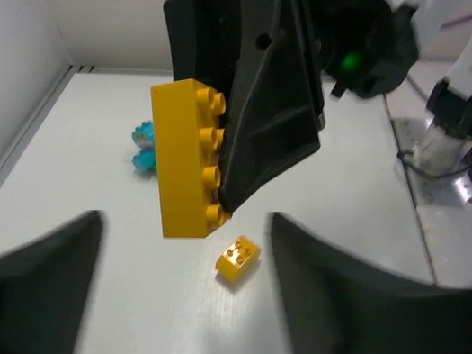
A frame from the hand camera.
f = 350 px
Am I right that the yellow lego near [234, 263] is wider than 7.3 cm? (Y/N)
N.

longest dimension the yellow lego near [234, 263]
About 5.9 cm.

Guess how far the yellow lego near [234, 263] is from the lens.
About 46.5 cm.

